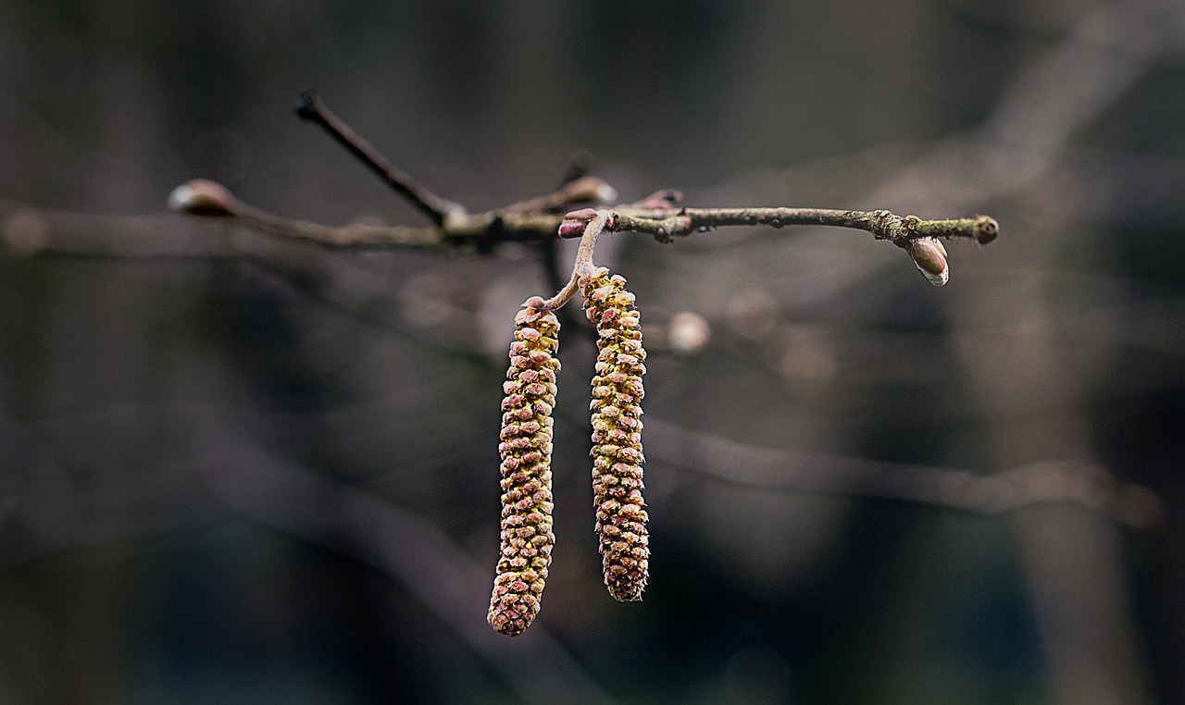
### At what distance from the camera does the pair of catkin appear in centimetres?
11.2

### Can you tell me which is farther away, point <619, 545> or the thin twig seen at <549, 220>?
thin twig seen at <549, 220>

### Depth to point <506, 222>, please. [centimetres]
15.5

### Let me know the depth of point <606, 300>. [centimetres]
11.3

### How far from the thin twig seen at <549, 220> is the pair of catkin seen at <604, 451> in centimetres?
4.8

